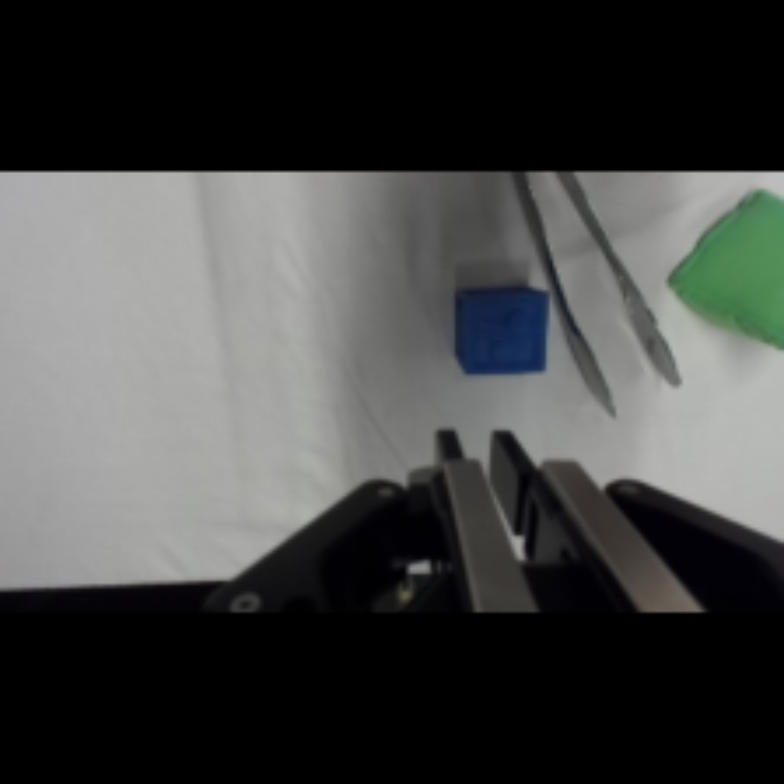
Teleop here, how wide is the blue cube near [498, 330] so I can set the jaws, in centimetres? 6.1 cm
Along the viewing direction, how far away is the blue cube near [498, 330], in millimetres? 294 mm
